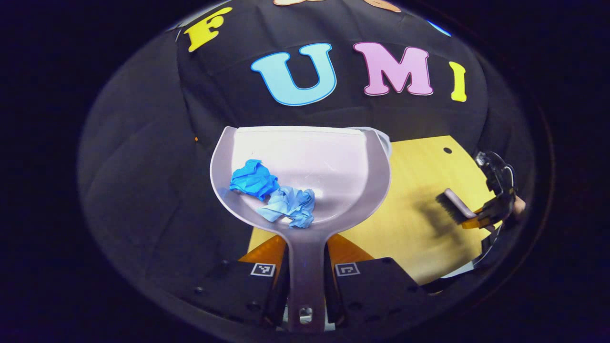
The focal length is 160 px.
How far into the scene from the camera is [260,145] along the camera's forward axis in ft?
0.545

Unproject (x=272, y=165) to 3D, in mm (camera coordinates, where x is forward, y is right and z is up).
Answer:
(163, -35, 10)

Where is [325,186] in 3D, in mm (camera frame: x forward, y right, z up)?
(160, 22, -15)

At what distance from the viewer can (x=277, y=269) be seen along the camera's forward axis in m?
0.073

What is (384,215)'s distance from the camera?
1.159ft

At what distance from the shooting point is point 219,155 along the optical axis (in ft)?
0.465

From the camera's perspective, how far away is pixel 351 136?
0.564ft

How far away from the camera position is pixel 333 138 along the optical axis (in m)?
0.170

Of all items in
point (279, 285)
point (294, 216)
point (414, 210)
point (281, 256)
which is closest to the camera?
point (279, 285)

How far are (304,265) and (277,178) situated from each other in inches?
3.93

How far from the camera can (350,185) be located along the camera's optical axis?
0.160 metres

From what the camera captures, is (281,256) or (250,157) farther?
(250,157)

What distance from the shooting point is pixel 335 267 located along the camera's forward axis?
6.9 centimetres

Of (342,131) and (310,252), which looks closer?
(310,252)

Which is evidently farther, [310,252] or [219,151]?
[219,151]

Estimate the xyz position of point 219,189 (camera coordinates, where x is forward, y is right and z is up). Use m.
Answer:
(0.127, -0.080, -0.017)

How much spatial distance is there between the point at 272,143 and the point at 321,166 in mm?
63

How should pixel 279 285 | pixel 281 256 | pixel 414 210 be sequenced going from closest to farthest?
pixel 279 285, pixel 281 256, pixel 414 210

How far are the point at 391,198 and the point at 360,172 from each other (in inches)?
11.64

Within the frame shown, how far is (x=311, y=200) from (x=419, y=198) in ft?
1.254

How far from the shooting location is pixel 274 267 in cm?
7.0

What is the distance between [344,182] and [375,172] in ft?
0.122
